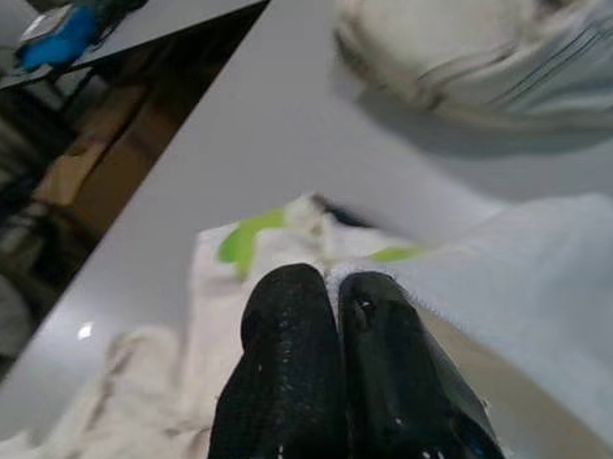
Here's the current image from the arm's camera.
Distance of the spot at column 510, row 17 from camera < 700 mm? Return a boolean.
true

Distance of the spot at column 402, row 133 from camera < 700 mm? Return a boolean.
true

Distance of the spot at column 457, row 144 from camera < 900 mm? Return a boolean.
true

